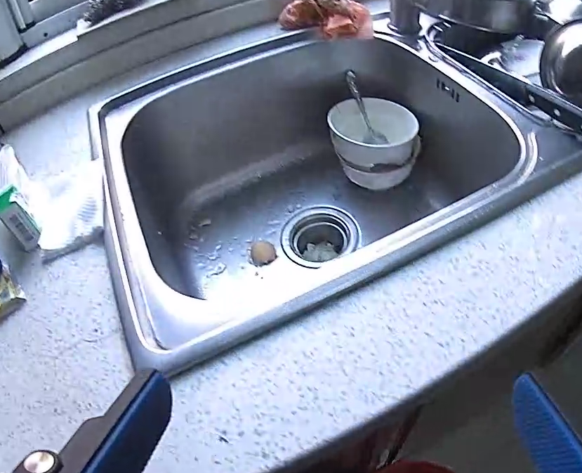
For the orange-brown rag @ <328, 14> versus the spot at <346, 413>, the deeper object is the orange-brown rag @ <328, 14>.
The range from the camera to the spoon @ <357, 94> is 60.1 cm.
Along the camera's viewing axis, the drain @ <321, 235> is 60.9 cm out.
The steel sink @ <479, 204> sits 32.8 cm from the camera.
